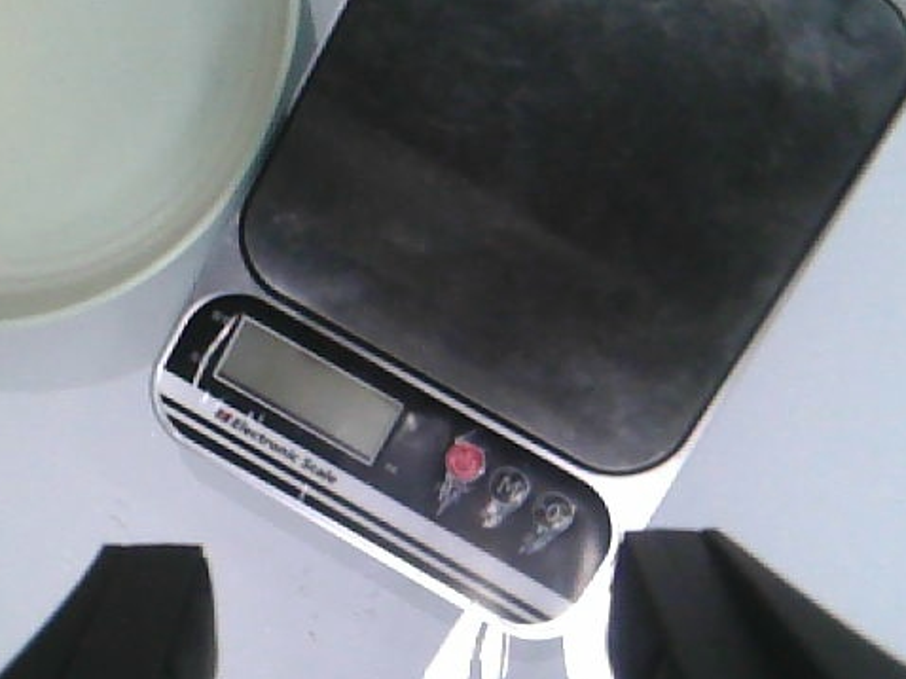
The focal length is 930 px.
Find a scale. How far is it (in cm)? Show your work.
Position in the image: (569, 146)
Endpoints: (306, 84), (747, 344)
Size in pixels = sqrt((747 - 306)^2 + (344 - 84)^2) = 512 px
Real size: about 13.4 cm
Depth = focal length * real size / size in pixels = 930 * 13.4 / 512 = 24.3 cm
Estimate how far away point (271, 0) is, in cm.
27.0
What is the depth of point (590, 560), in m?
0.27
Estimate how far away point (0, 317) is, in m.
0.27
